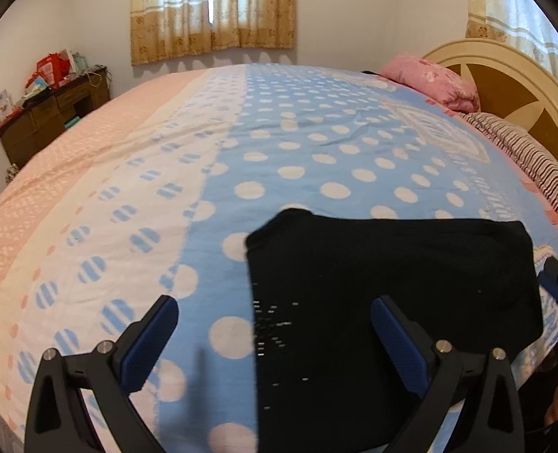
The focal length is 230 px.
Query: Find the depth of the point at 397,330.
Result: 8.0 cm
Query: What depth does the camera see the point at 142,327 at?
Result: 7.5 cm
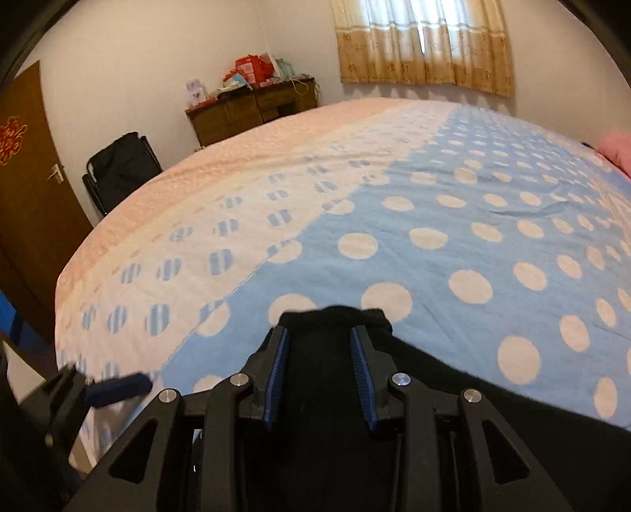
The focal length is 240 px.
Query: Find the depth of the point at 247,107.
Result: 151.5 cm
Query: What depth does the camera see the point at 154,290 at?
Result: 18.1 cm
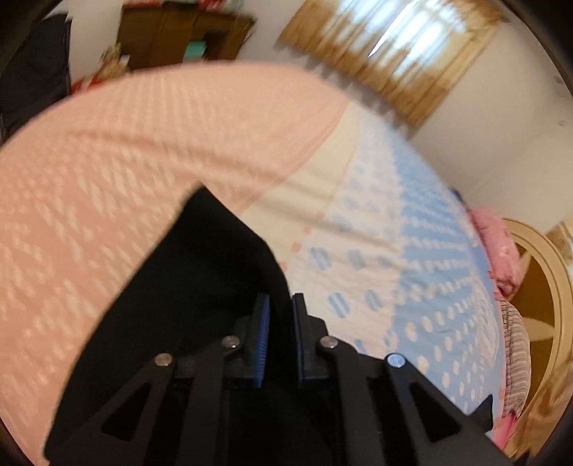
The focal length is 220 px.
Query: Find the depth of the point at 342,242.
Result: 26.7 cm
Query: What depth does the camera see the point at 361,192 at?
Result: 36.5 cm
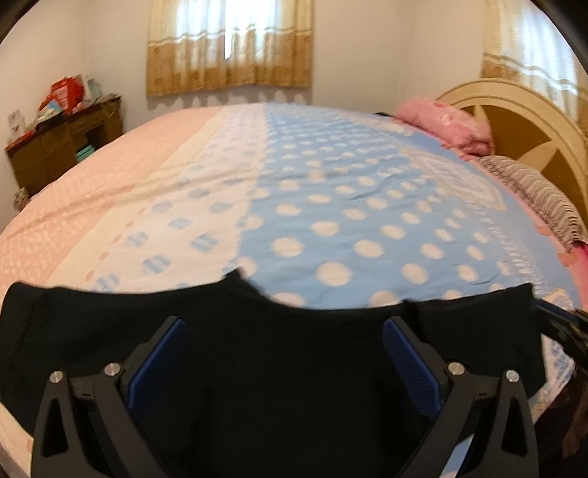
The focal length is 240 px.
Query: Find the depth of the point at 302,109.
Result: 109.3 cm
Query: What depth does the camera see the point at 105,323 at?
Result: 13.1 cm
